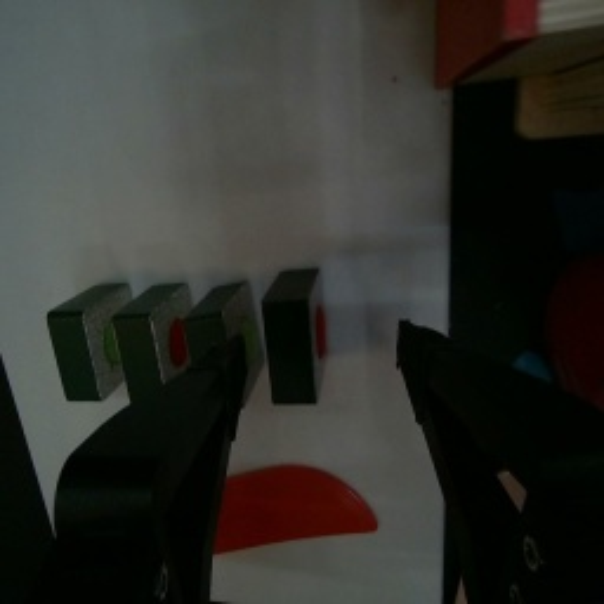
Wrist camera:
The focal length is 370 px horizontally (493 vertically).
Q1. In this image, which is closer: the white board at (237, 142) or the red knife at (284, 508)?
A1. white board

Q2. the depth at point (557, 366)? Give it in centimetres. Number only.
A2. 16.0

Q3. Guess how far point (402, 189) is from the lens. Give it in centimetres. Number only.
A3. 16.3

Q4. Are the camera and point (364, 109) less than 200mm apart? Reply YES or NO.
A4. YES

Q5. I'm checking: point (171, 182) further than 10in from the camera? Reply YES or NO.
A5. NO

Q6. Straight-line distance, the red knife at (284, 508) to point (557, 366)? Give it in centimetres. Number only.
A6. 15.5

